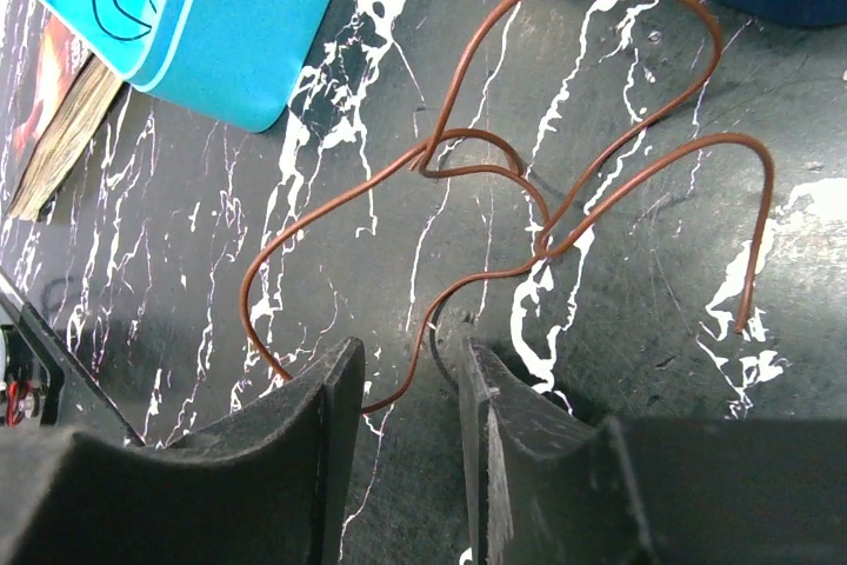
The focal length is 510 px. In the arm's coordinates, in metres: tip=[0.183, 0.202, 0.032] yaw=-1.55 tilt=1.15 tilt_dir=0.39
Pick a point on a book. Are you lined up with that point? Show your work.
Book: pixel (79, 85)
Where the gripper would land if lowered straight down: (449, 349)
Gap right in the picture: about -0.282 m
Gap up in the picture: about 0.182 m
Picture right, in the arm's axes = (cos(yaw), sin(yaw)) = (cos(-1.55), sin(-1.55)) = (0.021, -1.000)
Picture up, in the arm's axes = (-sin(yaw), cos(yaw)) = (1.000, 0.021)
Move = gap right * picture right + gap up * picture up = -0.282 * (0.021, -1.000) + 0.182 * (1.000, 0.021) = (0.176, 0.286) m
New position = tip + move = (0.183, 0.202) + (0.176, 0.286) = (0.359, 0.488) m
Distance to move = sqrt(0.176^2 + 0.286^2) = 0.336 m
Lined up (within 0.02 m)? 0.336 >= 0.02, so no
